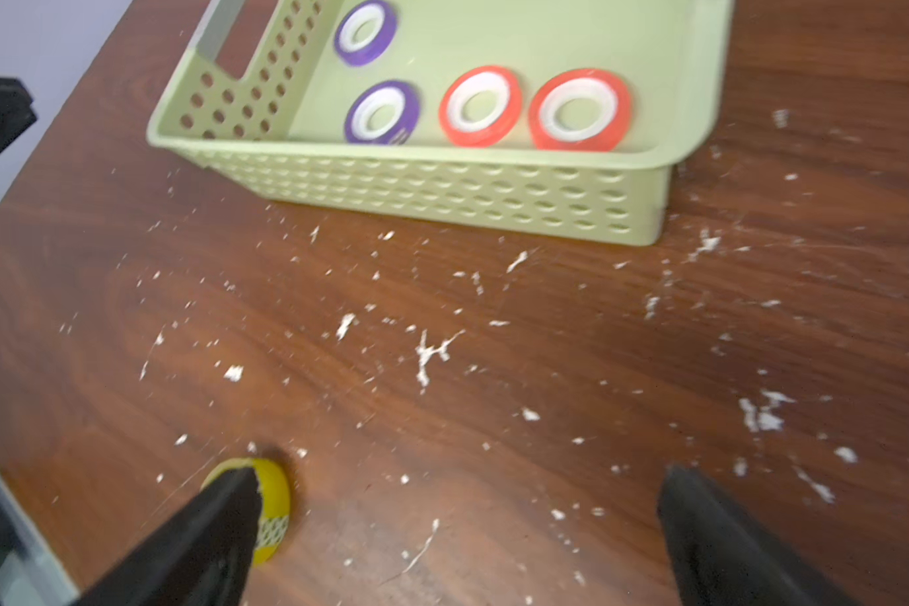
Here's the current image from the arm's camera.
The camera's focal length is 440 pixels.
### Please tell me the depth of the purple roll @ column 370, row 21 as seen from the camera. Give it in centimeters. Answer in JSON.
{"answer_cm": 36.1}

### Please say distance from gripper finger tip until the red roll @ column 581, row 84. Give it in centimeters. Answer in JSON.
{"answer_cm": 22.4}

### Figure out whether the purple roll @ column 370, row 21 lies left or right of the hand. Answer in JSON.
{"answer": "left"}

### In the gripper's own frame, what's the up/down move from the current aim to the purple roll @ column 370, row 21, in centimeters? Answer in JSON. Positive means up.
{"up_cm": 7.8}

